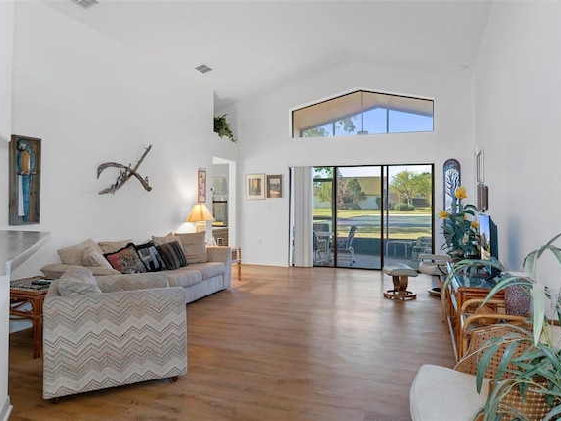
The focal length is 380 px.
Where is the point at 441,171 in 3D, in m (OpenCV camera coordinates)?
(3.02, -0.73, 7.11)

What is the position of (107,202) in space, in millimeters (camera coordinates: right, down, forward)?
(-2248, -109, 5046)

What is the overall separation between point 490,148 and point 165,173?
462cm

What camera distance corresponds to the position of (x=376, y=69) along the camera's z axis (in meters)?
7.42

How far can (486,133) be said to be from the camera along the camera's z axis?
16.0ft

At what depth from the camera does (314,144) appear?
796 centimetres

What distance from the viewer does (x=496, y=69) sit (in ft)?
13.3

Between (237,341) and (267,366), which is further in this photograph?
(237,341)

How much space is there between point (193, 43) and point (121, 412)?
15.6 ft

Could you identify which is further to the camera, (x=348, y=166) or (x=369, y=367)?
(x=348, y=166)

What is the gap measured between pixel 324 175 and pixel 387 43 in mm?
2854

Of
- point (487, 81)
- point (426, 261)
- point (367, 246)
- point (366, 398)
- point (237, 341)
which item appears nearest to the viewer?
point (366, 398)

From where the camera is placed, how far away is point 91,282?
281 centimetres

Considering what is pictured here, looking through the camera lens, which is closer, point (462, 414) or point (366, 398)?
point (462, 414)

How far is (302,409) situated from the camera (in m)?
2.45

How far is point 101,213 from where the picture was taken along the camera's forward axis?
195 inches

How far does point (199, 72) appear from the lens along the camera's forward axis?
21.4 ft

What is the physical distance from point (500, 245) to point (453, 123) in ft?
12.0

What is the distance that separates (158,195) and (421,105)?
5.10 m

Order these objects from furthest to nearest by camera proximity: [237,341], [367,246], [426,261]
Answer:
[367,246]
[426,261]
[237,341]

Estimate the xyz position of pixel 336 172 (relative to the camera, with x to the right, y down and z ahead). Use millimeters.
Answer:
(1158, -787, 7936)

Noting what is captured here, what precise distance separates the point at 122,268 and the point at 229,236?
4.00 metres

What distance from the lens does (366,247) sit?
305 inches
